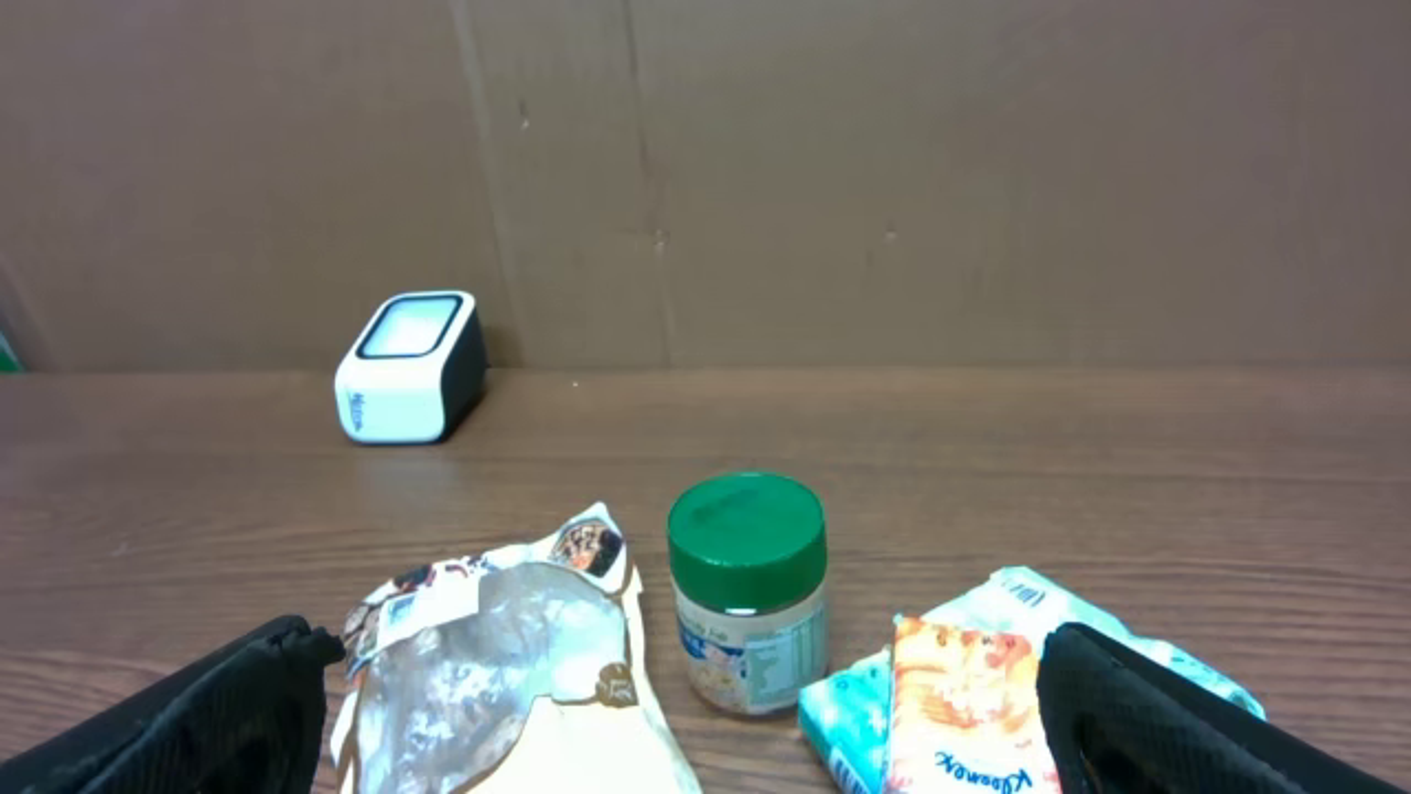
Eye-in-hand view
Looking at the green-lidded jar, how wide is it? Answer: 2.4 inches
What's the camera's distance to the pale pouch at (501, 698)? Answer: 11.5 inches
Work out how long the green-lidded jar is. Answer: 4.0 inches
